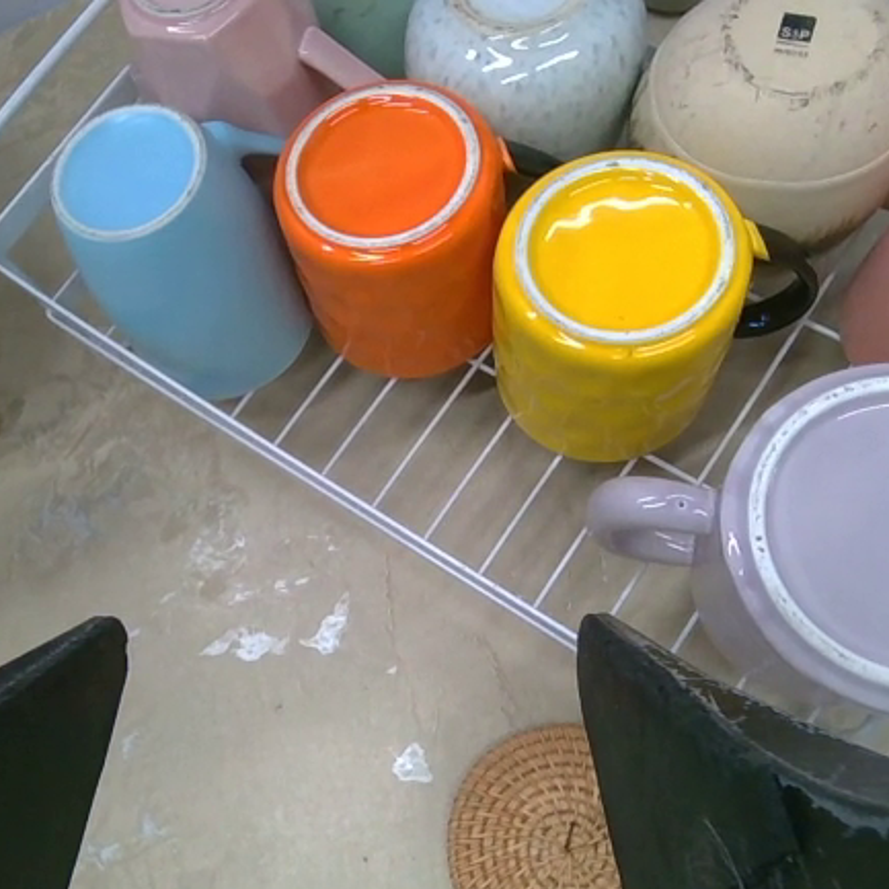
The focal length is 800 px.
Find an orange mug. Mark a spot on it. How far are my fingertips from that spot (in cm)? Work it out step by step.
Where the fingertips would meet: at (350, 634), depth ≈ 14.8 cm
Orange mug: at (391, 200), depth ≈ 27.8 cm
Ahead = object depth − fingertip depth = 27.8 − 14.8 = 13.0 cm
Right of the fingertips ≈ 0.7 cm
Down from the fingertips ≈ -12.9 cm
Straight-line distance = √(ahead² + right² + down²) = √(13.0² + 0.7² + (-12.9)²) = 18.3 cm
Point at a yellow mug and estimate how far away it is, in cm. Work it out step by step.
Location: (623, 261)
Edge pixels: (506, 405), (726, 195)
Apparent span = √((726 − 506)² + (405 − 195)²) = 304 px
Physical span ≈ 10.6 cm
Depth = focal length × physical span ÷ apparent span = 800 × 10.6 ÷ 304 = 27.9 cm
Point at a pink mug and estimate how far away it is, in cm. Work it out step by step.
Location: (245, 62)
Edge pixels: (134, 67), (368, 67)
Apparent span = 368 − 134 = 234 px
Physical span ≈ 9.0 cm
Depth = focal length × physical span ÷ apparent span = 800 × 9.0 ÷ 234 = 30.8 cm
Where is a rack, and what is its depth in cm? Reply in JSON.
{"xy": [428, 460], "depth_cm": 38.6}
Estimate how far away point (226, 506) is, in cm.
39.7
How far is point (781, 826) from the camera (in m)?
0.073
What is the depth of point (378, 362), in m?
0.337
